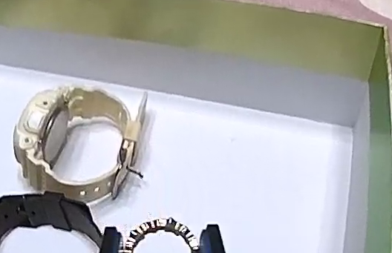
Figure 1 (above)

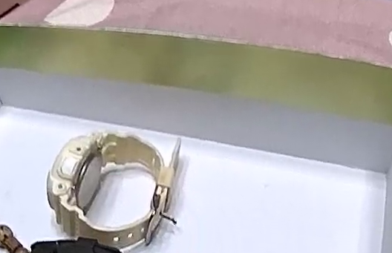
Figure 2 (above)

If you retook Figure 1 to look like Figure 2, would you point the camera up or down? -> Up.
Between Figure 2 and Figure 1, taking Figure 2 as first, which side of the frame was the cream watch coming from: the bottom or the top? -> The bottom.
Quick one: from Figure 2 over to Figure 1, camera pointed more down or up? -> Down.
